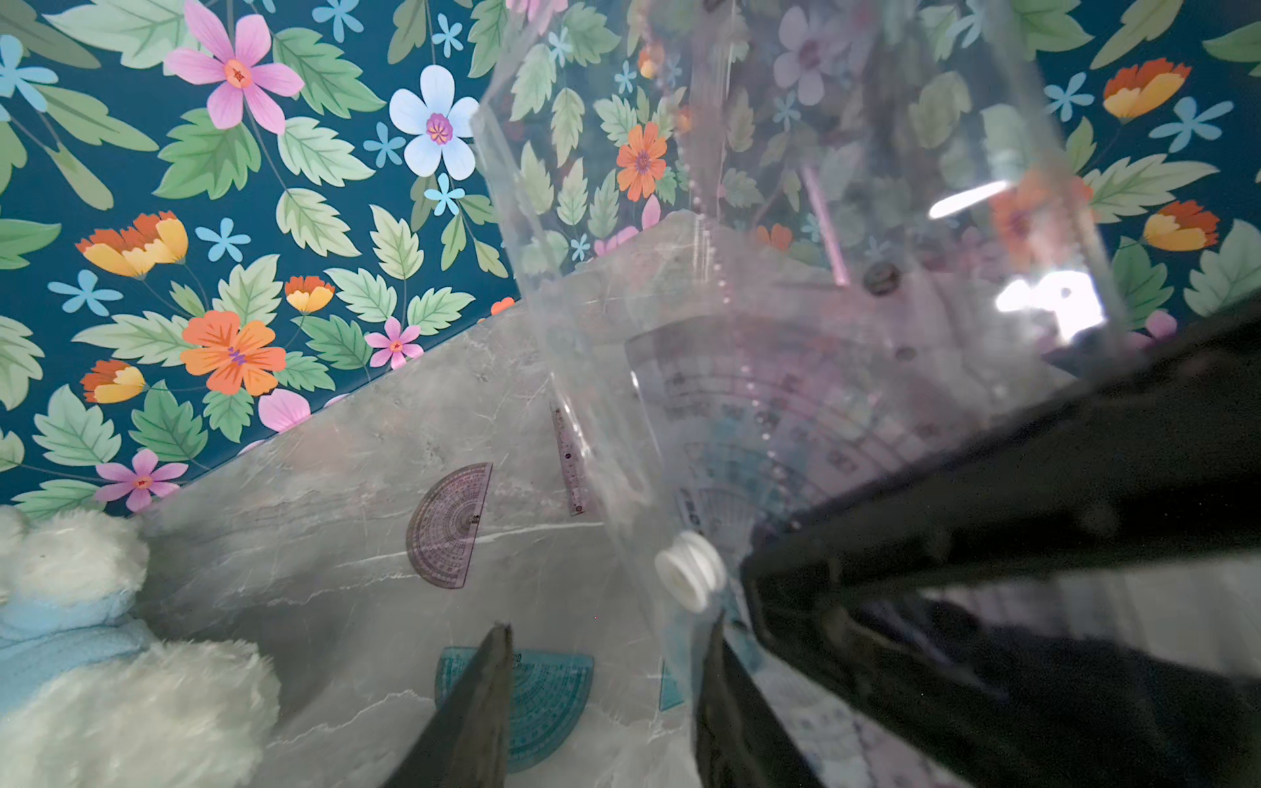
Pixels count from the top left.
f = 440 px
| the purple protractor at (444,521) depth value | 34.8 centimeters |
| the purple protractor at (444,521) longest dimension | 8.7 centimeters |
